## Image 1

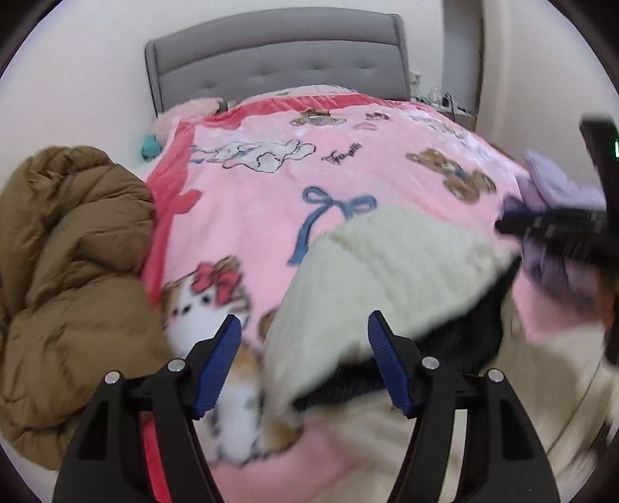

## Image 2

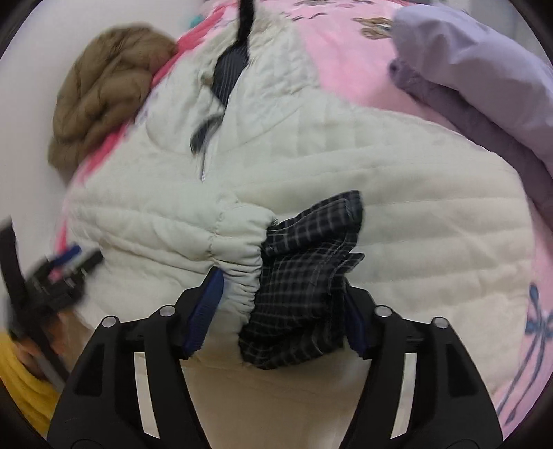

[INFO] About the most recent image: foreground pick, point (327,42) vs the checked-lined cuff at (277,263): checked-lined cuff at (277,263)
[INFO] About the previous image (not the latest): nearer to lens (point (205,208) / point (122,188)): point (122,188)
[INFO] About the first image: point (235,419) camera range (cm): 18
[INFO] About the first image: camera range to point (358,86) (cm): 111
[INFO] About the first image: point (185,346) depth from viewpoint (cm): 22
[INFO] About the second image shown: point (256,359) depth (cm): 11
